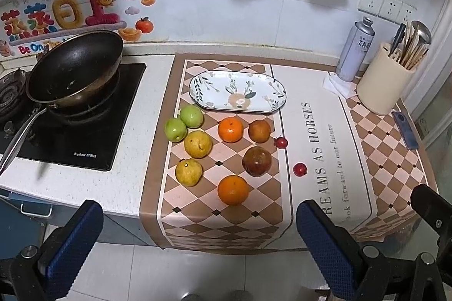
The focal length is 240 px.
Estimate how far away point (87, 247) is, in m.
0.09
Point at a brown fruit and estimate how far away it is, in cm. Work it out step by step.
Pixel: (257, 160)
Edges: (248, 174), (264, 150)
Size in the image = √((264 − 248)² + (174 − 150)²) = 29 px
Physical size ≈ 6.3 cm
Distance from the camera = focal length × physical size / size in the image = 240 × 6.3 / 29 = 52.1 cm
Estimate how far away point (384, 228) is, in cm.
51.2
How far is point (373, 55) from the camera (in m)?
0.69
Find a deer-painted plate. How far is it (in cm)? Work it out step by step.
Pixel: (219, 91)
Edges: (189, 89), (285, 94)
Size in the image = √((285 − 189)² + (94 − 89)²) = 96 px
Physical size ≈ 27.9 cm
Distance from the camera = focal length × physical size / size in the image = 240 × 27.9 / 96 = 69.8 cm
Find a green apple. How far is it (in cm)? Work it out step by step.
Pixel: (191, 115)
Edges: (184, 106), (200, 125)
Size in the image = √((200 − 184)² + (125 − 106)²) = 25 px
Physical size ≈ 6.2 cm
Distance from the camera = focal length × physical size / size in the image = 240 × 6.2 / 25 = 59.5 cm
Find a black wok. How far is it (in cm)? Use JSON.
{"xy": [69, 76], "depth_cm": 66.0}
